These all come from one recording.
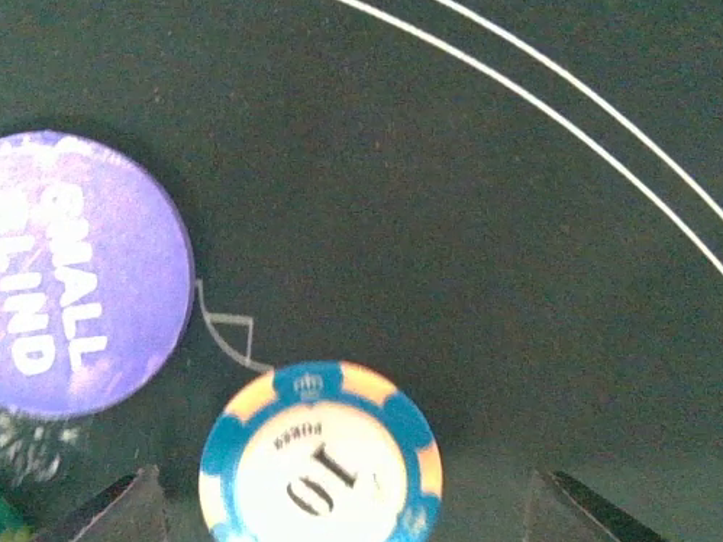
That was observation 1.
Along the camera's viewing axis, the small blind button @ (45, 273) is 8.8cm out.
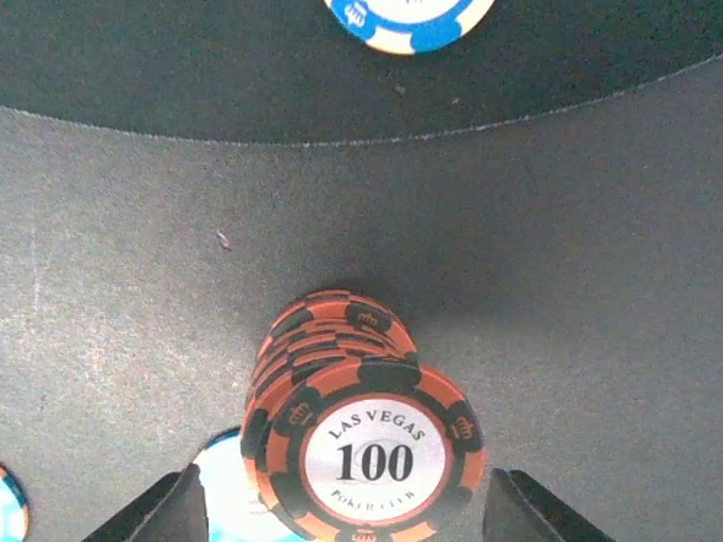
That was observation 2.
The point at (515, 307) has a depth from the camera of 14.3cm.
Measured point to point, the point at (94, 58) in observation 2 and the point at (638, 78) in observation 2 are 11.8cm apart.
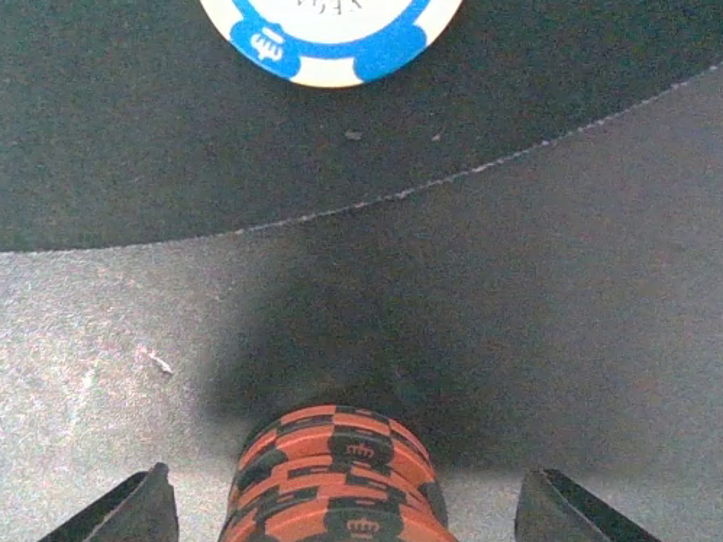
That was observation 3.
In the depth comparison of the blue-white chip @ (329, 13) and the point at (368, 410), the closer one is the blue-white chip @ (329, 13).
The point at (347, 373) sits 10.1cm from the camera.
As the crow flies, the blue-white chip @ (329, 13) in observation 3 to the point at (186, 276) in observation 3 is 4.7cm.
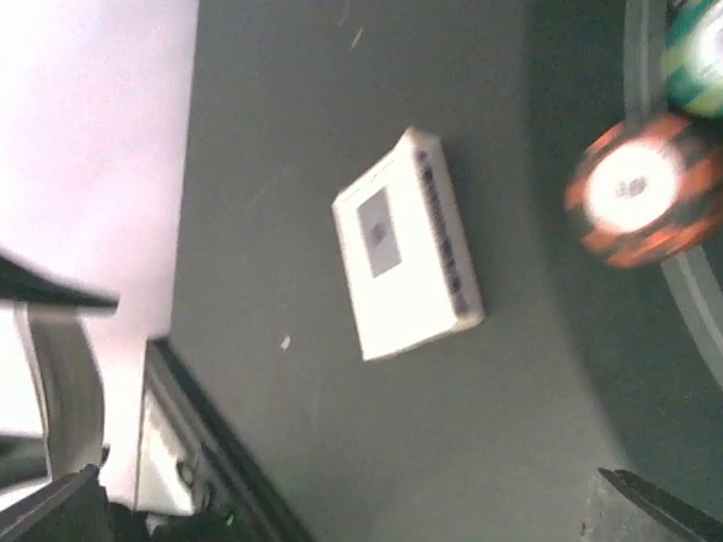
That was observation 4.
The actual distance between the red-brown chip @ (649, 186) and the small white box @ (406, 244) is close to 11.2cm.
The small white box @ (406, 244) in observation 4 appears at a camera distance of 26.4cm.
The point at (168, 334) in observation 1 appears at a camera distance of 9.2cm.
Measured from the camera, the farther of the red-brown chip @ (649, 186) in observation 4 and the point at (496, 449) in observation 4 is the point at (496, 449) in observation 4.
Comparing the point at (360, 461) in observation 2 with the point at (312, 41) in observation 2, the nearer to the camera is the point at (360, 461) in observation 2.
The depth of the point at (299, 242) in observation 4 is 38.1cm.
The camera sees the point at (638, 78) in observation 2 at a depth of 12.9cm.
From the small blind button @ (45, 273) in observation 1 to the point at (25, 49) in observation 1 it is 3.7cm.
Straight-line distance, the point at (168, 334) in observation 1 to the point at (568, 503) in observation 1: 6.6cm.
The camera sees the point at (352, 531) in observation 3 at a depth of 7.8cm.
